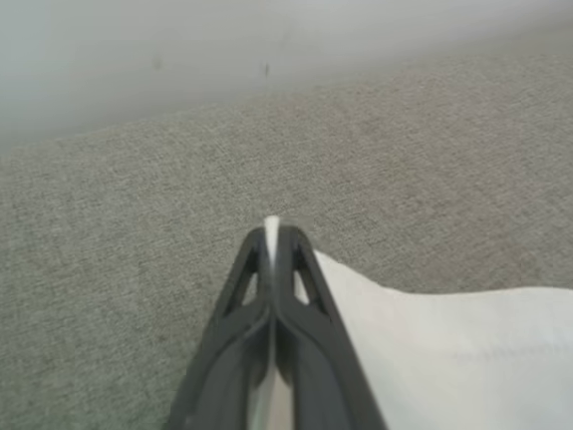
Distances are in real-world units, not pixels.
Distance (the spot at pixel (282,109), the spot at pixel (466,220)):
92 millimetres
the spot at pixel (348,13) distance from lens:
375 millimetres
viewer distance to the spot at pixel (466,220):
183 millimetres
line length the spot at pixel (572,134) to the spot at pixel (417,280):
136 millimetres
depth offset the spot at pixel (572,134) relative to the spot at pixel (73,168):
61 millimetres
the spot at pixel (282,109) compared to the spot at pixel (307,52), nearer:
the spot at pixel (282,109)
